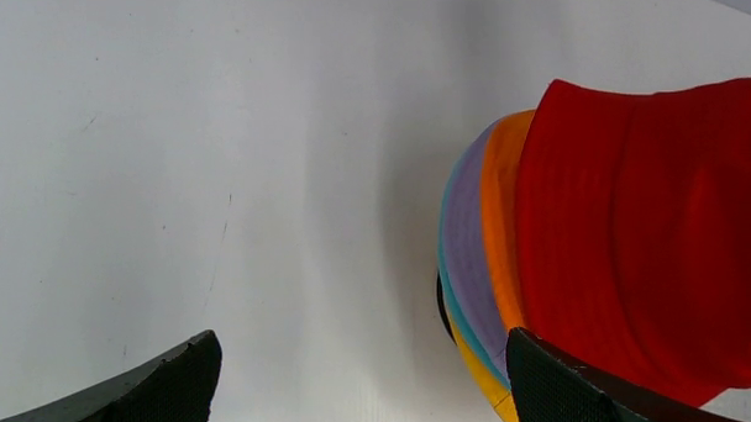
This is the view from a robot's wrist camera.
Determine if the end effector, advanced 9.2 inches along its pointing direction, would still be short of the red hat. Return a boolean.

false

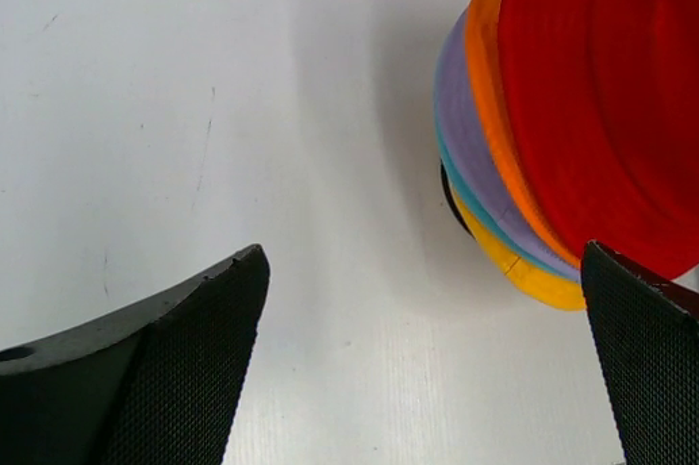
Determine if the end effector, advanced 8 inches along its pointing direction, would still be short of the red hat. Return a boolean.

false

